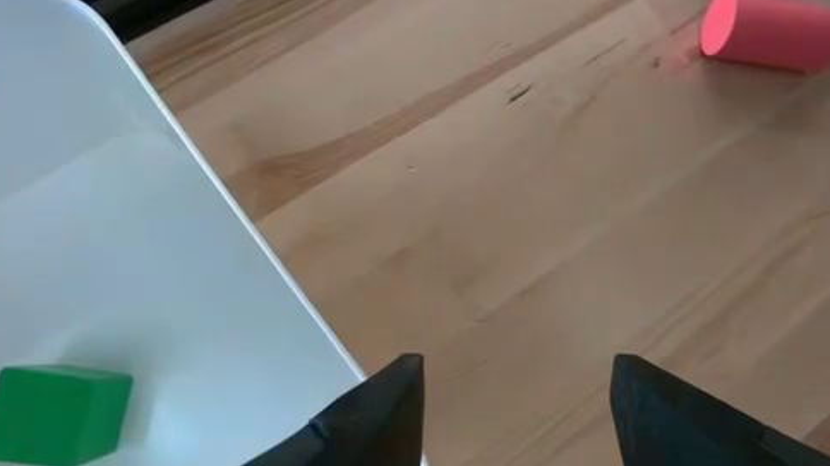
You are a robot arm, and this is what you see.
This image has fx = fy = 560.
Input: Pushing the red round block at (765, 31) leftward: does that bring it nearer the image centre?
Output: yes
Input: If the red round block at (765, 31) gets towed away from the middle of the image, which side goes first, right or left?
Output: right
